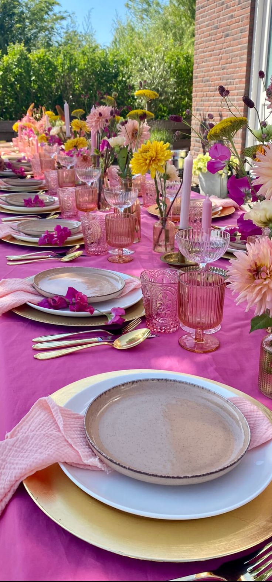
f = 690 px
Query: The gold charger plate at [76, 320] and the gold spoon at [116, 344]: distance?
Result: Approximately 12 centimetres
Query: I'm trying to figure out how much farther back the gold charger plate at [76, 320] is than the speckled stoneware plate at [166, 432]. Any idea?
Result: Approximately 38 centimetres
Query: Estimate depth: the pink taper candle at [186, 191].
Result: Approximately 166 centimetres
